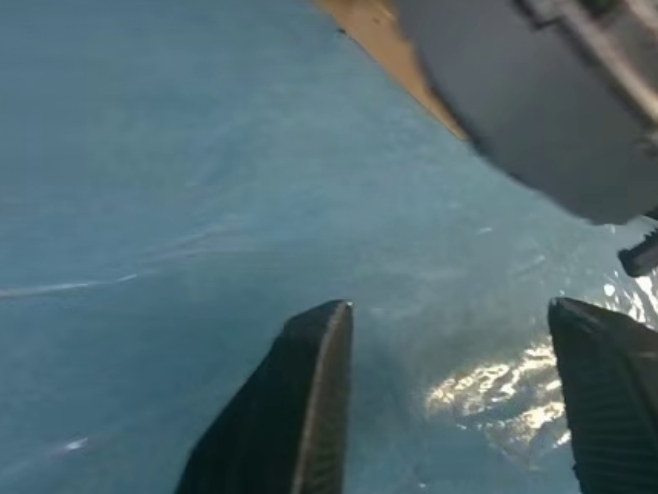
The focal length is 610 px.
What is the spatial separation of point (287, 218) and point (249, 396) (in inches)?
9.45

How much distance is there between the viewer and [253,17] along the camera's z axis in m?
0.497

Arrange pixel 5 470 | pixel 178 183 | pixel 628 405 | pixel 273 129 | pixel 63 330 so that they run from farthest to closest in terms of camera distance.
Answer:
pixel 273 129, pixel 178 183, pixel 63 330, pixel 5 470, pixel 628 405

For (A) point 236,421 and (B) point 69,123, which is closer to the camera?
(A) point 236,421

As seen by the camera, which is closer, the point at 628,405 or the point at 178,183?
the point at 628,405

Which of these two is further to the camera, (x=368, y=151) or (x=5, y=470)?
(x=368, y=151)

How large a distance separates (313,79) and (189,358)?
0.947ft

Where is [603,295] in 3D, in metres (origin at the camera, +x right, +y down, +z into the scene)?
(0.185, 0.033, 0.392)

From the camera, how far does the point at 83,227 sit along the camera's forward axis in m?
0.252

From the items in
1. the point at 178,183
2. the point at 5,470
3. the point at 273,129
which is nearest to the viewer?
the point at 5,470

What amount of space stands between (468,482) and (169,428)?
4.54 inches

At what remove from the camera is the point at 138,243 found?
0.257 metres

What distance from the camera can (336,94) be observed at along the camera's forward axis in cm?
45.2

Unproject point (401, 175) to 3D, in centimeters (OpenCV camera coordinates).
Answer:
(4.8, -4.7, 39.8)

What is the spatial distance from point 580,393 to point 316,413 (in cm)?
4.2

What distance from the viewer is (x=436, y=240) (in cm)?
35.6

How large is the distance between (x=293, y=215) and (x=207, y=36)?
0.191 m

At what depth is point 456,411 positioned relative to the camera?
25.5cm

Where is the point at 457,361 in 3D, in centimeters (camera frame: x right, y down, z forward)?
(6.1, 5.4, 28.1)

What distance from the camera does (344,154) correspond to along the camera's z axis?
1.276 feet

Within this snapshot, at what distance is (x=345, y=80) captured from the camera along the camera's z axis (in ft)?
1.572

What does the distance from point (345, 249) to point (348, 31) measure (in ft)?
1.072

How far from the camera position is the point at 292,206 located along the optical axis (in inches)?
12.68
